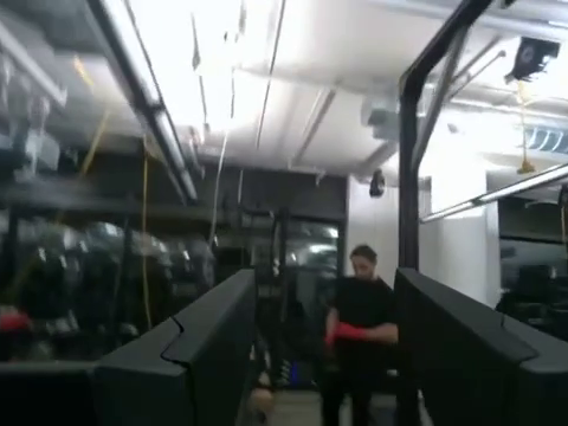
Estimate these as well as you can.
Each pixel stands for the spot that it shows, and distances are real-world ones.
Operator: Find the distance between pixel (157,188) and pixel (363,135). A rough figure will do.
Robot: About 2.6 m
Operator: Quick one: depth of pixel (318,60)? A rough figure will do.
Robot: About 3.0 m
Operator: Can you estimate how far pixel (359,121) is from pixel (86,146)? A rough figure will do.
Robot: About 3.2 m
